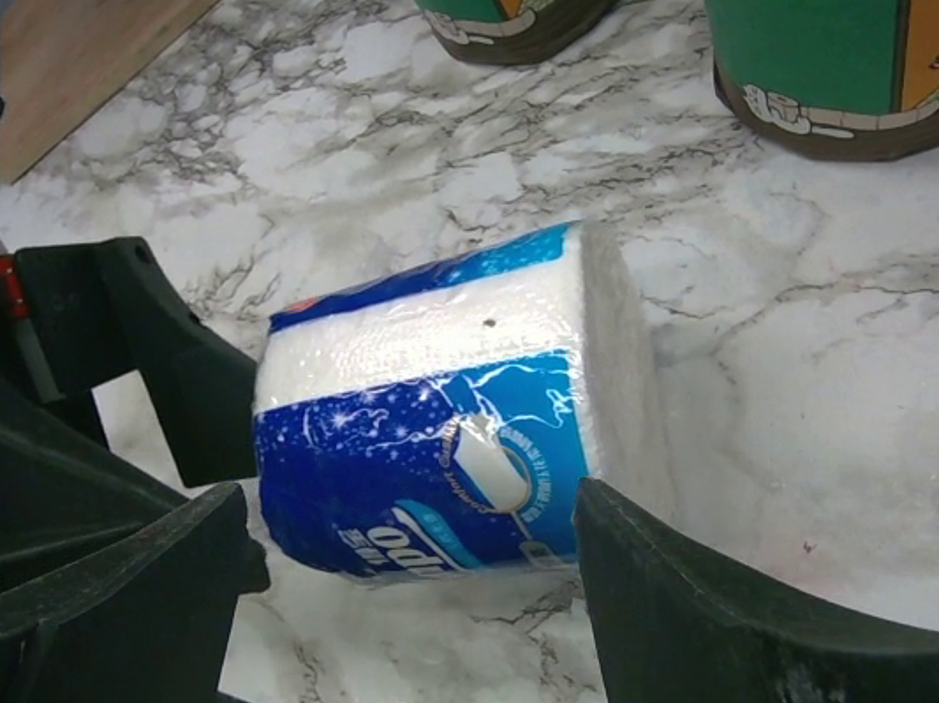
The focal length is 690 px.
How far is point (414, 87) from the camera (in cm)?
37.4
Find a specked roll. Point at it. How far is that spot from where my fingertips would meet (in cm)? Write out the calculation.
Where the fingertips would meet: at (408, 500), depth ≈ 14.9 cm
Specked roll: at (441, 400), depth ≈ 17.3 cm
Ahead = object depth - fingertip depth = 17.3 - 14.9 = 2.4 cm
Right of the fingertips ≈ 0.7 cm
Down from the fingertips ≈ -2.2 cm
Straight-line distance = sqrt(ahead^2 + right^2 + down^2) = sqrt(2.4^2 + 0.7^2 + (-2.2)^2) = 3.3 cm
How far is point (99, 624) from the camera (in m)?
0.085
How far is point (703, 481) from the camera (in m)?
0.247
